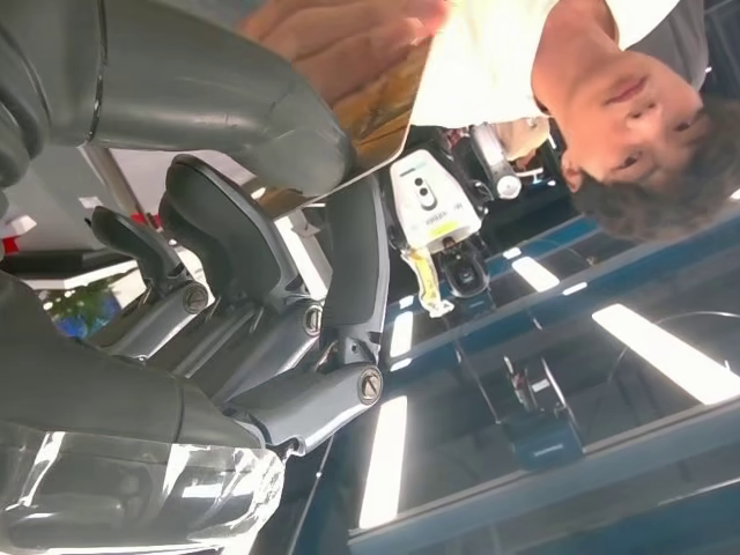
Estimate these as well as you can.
I'm wondering how far the surface at <437, 513> is from the surface at <569, 460>.
=> approximately 0.59 meters
Give the depth of the surface at <545, 491> relative to the camera.
=> approximately 2.05 meters
What is the distance between the surface at <545, 491> and the surface at <404, 167>, measured point to point?
=> approximately 1.43 meters
How much is the distance from the surface at <479, 510> to the surface at <530, 372>?
=> approximately 0.62 meters
The surface at <530, 372> is further than the surface at <404, 167> by how much?
=> approximately 0.28 meters
Find the depth of the surface at <569, 460>.
=> approximately 2.08 meters
Find the distance between the surface at <479, 510> and the camera.
=> approximately 2.10 meters
Is the surface at <437, 513> less than 3 meters out from the lens? (Y/N)
=> Y
